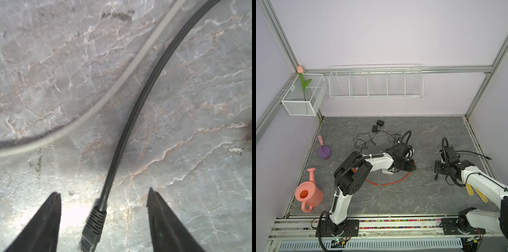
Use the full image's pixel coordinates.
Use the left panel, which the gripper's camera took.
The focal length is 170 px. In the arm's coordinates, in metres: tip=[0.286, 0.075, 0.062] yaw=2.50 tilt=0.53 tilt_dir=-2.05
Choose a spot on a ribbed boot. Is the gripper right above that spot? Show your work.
Ribbed boot: at (96, 217)
Where the gripper would land: (107, 172)
Error right in the image ≈ -0.010 m
Error up in the image ≈ -0.035 m
Image right, in the arm's axes = (cos(yaw), sin(yaw)) = (cos(2.50), sin(2.50)) = (-0.801, 0.598)
Image up, in the arm's axes = (-sin(yaw), cos(yaw)) = (-0.598, -0.801)
Move = error right × image right + error up × image up = -0.010 × (-0.801, 0.598) + (-0.035) × (-0.598, -0.801) = (0.029, 0.022) m
New position = tip + move = (0.286, 0.075) + (0.029, 0.022) = (0.315, 0.097) m
Distance to move = √(0.029² + 0.022²) = 0.036 m
Lined up (within 0.02 m)? 0.036 ≥ 0.02, so no
